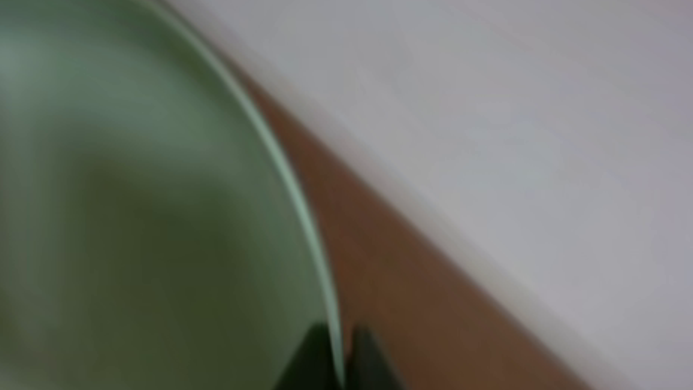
Input: What's the distance from my viewpoint to the spot at pixel (x=484, y=65)? (Unit: cm)
Output: About 46.5 centimeters.
Input: Range to the spot at pixel (x=614, y=342)? (Unit: cm)
Output: About 58.2 centimeters.
Input: In the actual world, the spot at pixel (x=411, y=293) is how far from the spot at pixel (x=484, y=65)? (Unit: cm)
Output: About 22.9 centimeters.
Input: At what distance from the camera does the spot at pixel (x=536, y=38) appear? (Unit: cm)
Output: About 43.2 centimeters.
Input: Guess how far the spot at pixel (x=683, y=79) is from the lens. (Unit: cm)
Output: About 41.3 centimeters.
Input: Please tell me whether the spot at pixel (x=411, y=293) or the spot at pixel (x=380, y=371) is farther from the camera.
Output: The spot at pixel (x=411, y=293).
Input: I'd like the distance from the camera to the spot at pixel (x=371, y=133). (Unit: cm)
Output: About 55.0 centimeters.
